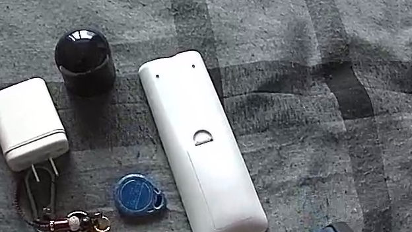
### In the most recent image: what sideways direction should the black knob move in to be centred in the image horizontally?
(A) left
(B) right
B

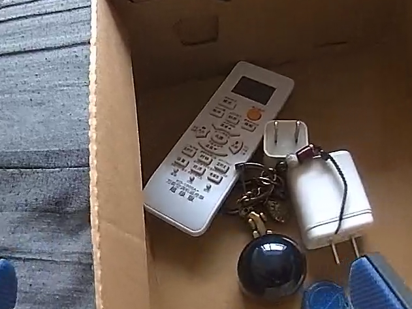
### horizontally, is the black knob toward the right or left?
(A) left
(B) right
B

